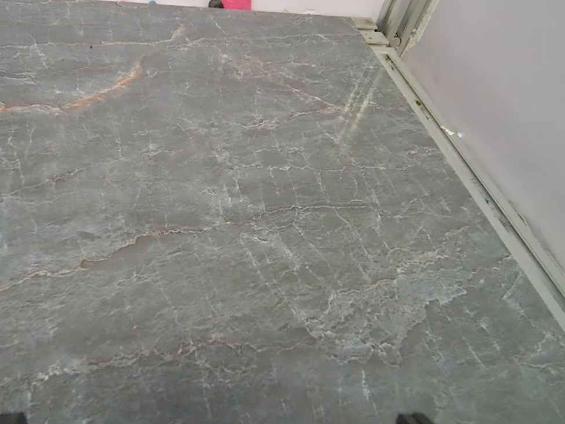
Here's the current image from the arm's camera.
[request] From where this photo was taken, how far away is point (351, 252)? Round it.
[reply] 23 cm, roughly.
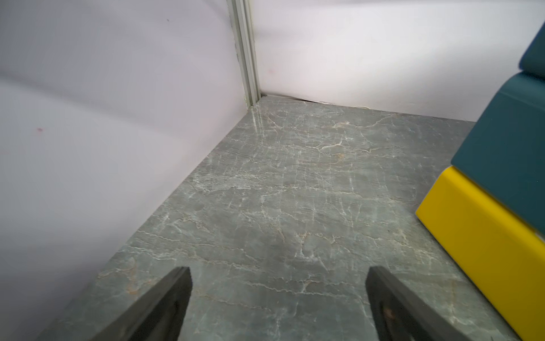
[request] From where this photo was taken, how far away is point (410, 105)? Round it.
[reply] 38 cm, roughly.
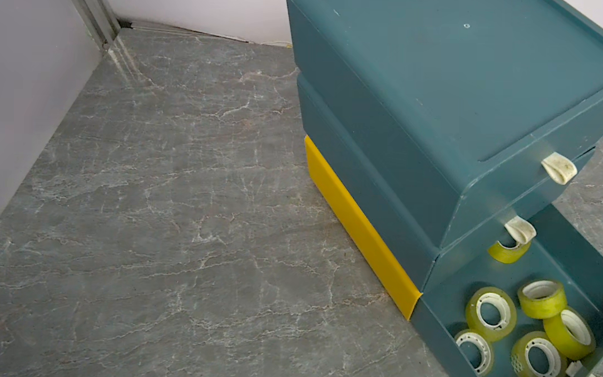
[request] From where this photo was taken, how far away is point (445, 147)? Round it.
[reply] 19 cm, roughly.
